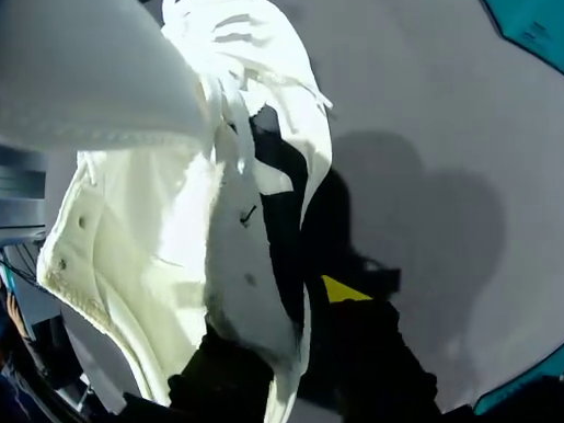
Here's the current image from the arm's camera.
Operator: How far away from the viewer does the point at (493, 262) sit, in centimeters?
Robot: I'd say 12.5 cm.
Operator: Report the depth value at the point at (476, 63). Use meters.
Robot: Depth: 0.118 m.
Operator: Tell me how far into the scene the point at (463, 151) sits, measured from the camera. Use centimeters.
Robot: Maybe 12.8 cm.
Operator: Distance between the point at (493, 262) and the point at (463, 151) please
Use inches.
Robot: Just about 3.7 in.
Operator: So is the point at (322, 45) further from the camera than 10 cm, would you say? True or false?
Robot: true
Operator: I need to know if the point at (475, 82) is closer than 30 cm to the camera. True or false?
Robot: true
